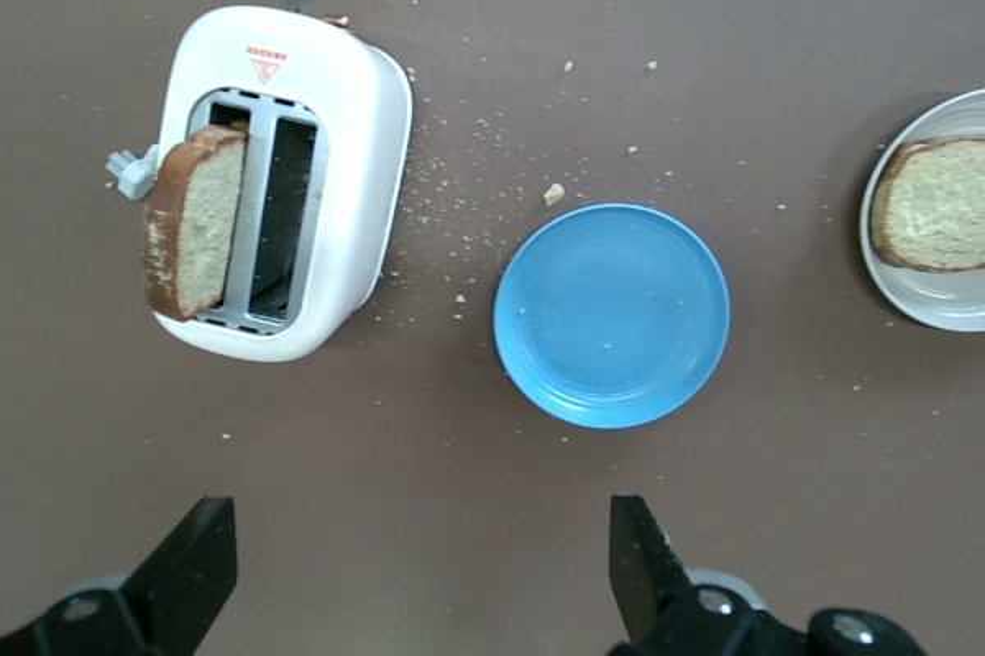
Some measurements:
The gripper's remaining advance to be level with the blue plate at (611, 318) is 39.4 cm.
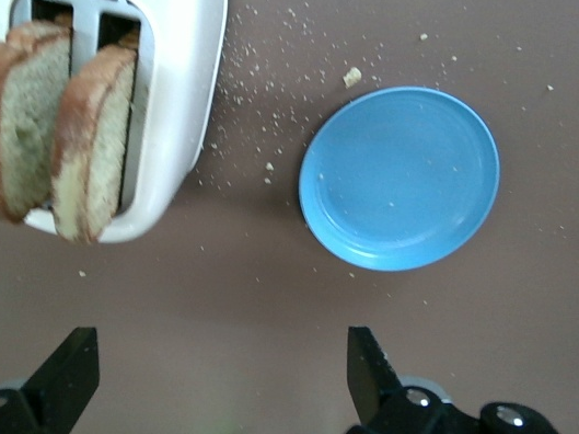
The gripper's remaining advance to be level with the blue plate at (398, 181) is 28.4 cm.
